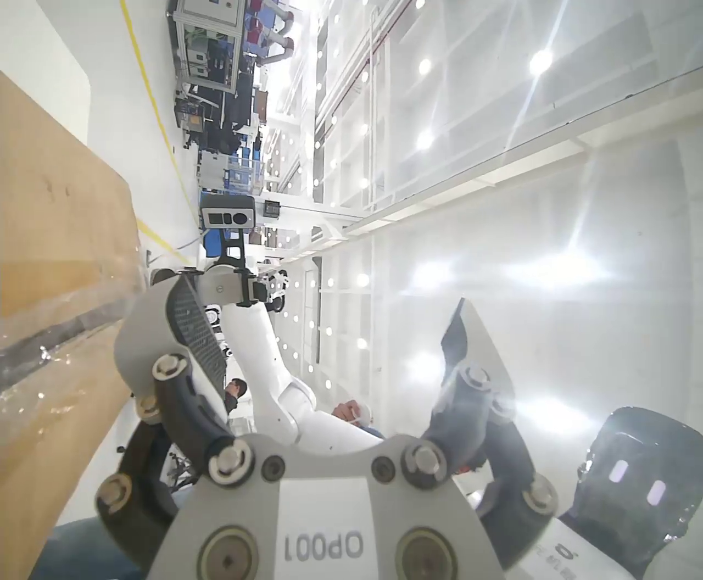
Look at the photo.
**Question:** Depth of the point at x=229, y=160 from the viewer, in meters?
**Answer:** 6.67

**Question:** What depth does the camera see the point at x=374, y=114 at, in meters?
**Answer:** 7.66

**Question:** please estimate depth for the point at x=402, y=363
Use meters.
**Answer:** 7.18

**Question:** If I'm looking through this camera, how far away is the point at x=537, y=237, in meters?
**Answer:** 5.09

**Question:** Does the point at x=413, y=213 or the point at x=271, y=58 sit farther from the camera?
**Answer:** point at x=413, y=213

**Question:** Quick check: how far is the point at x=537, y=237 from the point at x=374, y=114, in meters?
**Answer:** 5.62

